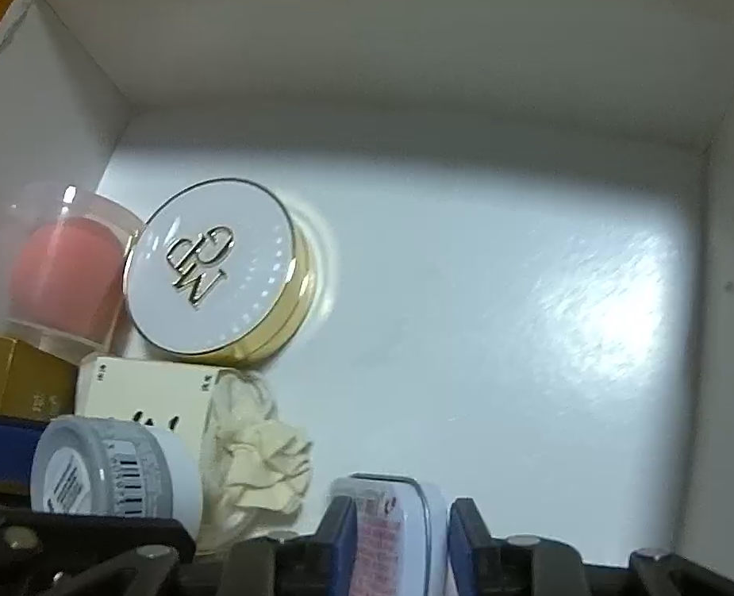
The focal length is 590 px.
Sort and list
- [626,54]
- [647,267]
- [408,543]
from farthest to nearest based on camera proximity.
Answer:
[647,267]
[626,54]
[408,543]

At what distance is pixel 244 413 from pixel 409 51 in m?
0.155

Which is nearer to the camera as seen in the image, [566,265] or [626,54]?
[626,54]

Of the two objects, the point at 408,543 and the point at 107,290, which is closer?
the point at 408,543

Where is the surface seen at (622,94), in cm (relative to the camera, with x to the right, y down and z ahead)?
(10.0, -8.4, 21.4)

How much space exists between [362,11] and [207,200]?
97 mm

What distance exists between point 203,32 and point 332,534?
217 mm

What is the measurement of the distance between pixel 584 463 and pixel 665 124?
0.144 m

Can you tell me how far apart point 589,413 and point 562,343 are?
2.8cm

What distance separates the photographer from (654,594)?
0.068 m

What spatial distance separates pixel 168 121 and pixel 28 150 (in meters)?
0.077

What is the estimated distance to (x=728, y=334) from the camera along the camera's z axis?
0.173 m

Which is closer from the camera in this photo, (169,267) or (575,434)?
(575,434)

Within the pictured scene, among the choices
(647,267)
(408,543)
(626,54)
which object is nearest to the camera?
(408,543)

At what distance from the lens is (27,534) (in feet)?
0.312

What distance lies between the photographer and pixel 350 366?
22.3cm

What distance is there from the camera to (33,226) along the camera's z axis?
248mm

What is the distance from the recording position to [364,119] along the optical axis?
0.861ft

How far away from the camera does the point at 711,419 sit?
0.576 ft

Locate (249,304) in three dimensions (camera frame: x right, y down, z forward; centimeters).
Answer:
(-4.3, 0.2, 21.5)

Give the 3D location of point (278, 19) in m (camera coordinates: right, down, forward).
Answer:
(-0.037, -0.114, 0.223)

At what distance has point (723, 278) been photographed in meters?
0.185

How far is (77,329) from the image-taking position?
0.219 meters
